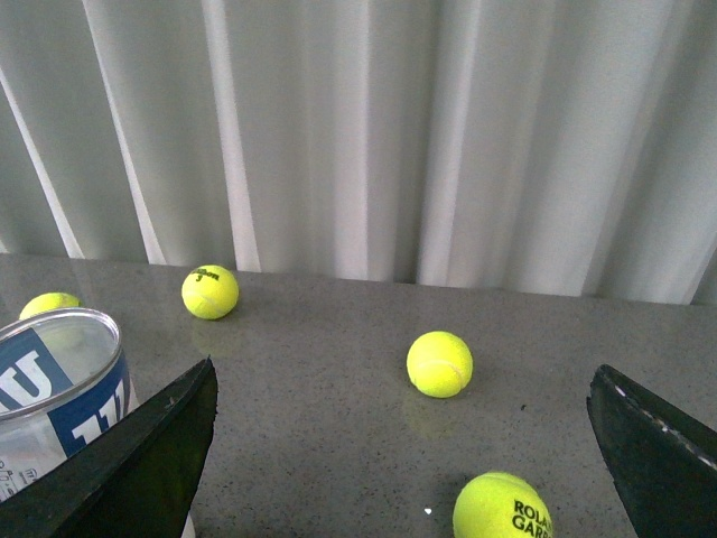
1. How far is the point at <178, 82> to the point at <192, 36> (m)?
Around 0.062m
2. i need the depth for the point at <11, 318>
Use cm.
Around 57.5cm
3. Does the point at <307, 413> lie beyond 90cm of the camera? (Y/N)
N
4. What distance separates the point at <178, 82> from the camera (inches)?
Around 22.4in
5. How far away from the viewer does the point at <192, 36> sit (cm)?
Around 53.4cm
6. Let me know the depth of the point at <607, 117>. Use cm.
Around 52.5cm
